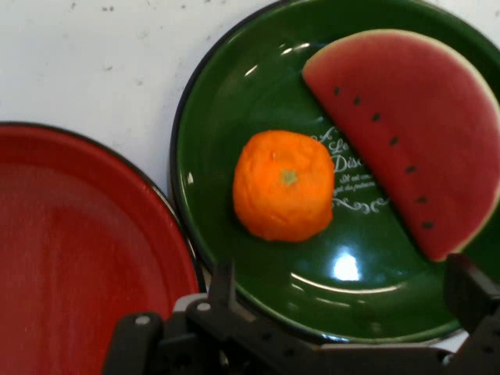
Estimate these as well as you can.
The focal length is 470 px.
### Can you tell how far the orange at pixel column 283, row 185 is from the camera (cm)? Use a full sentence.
The range from the camera to the orange at pixel column 283, row 185 is 25.5 centimetres.

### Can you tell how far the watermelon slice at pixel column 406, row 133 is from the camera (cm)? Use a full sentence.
The range from the camera to the watermelon slice at pixel column 406, row 133 is 28.5 centimetres.

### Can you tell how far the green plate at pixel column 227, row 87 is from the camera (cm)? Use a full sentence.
The range from the camera to the green plate at pixel column 227, row 87 is 31.5 centimetres.

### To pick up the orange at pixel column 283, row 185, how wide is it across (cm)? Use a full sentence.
Measured across, the orange at pixel column 283, row 185 comes to 5.6 centimetres.

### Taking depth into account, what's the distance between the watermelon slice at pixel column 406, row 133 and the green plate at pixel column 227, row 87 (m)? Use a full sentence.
The distance separating the watermelon slice at pixel column 406, row 133 and the green plate at pixel column 227, row 87 is roughly 0.118 metres.

